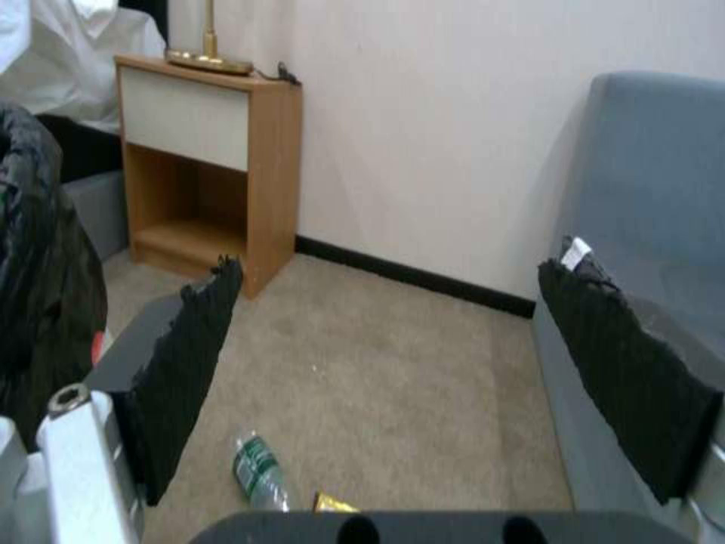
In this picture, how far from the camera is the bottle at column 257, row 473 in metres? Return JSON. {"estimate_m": 0.566}
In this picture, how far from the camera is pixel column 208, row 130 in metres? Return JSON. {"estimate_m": 0.934}
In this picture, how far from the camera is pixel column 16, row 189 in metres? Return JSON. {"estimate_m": 0.245}
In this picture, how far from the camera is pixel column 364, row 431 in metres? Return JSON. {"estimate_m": 0.745}
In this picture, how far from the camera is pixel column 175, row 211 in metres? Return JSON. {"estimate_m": 1.225}
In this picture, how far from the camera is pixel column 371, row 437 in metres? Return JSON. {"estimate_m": 0.734}
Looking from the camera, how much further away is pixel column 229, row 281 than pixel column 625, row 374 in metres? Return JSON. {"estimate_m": 0.027}
